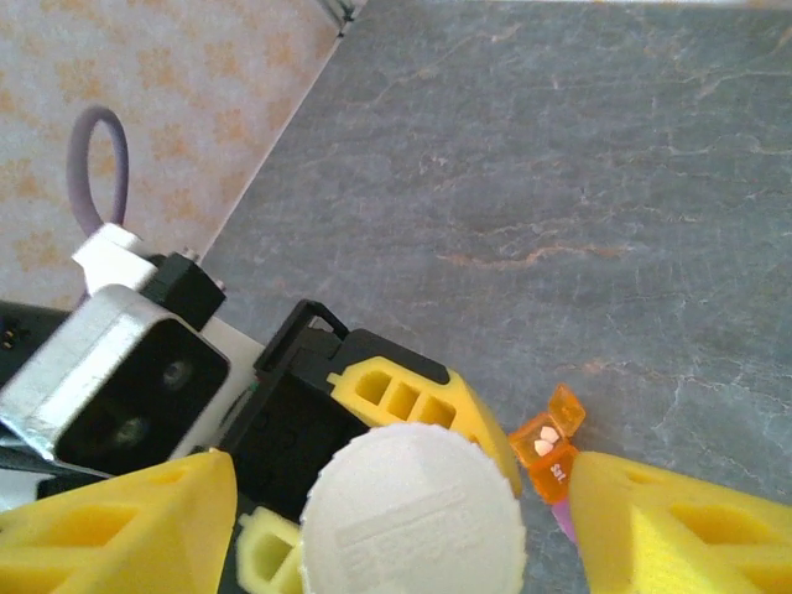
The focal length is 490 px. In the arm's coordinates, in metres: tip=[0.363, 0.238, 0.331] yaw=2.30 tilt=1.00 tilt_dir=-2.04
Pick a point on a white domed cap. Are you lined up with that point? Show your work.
White domed cap: at (411, 512)
Where the gripper would land if lowered vertically: (402, 474)
Offset right in the picture ~ 0.005 m
Offset up in the picture ~ -0.007 m
Picture right, in the arm's axes = (cos(yaw), sin(yaw)) = (cos(2.30), sin(2.30)) = (-0.666, 0.746)
Picture up, in the arm's axes = (-sin(yaw), cos(yaw)) = (-0.746, -0.666)
Move = offset right * picture right + offset up * picture up = 0.005 * (-0.666, 0.746) + (-0.007) * (-0.746, -0.666) = (0.002, 0.008) m
Goal = tip + move = (0.363, 0.238) + (0.002, 0.008) = (0.365, 0.246) m
Length of the move = sqrt(0.002**2 + 0.008**2) = 0.008 m
Lined up (within 0.02 m)? 0.008 < 0.02, so yes
